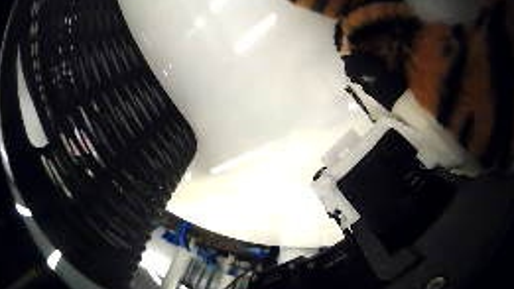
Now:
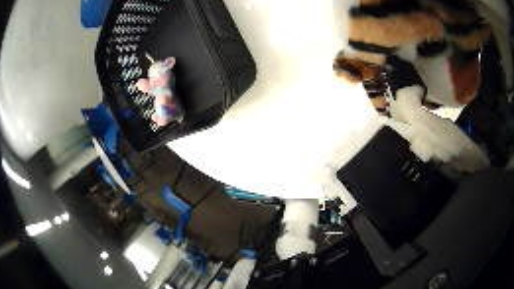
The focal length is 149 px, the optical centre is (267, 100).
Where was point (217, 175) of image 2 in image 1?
[196, 222]
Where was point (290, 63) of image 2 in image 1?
[257, 128]
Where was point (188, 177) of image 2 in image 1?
hidden
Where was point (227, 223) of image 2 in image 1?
hidden
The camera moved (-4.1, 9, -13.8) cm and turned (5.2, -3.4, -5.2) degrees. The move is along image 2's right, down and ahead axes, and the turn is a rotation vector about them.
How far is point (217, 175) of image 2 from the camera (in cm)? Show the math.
Same point in image 1: (196, 222)
Lens distortion: too large to triangulate
Depth ≈ 40.4 cm
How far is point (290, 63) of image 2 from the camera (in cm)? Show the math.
Same point in image 1: (257, 128)
Lens distortion: small
Without the rotation = (257, 128) rotated by (-5.2, 3.4, 5.2) degrees = (263, 142)
Parallax in y = 142 - 63 = 79 px
Pixels from centre = 142 - 100 = 42 px
Depth = (focal length * move down - pixels from centre * move ahead) / parallax = (149 * 9 - 42 * (-13.8)) / 79 = (1341 - (-579.6)) / 79 = 1920.6 / 79 = 24.3 cm
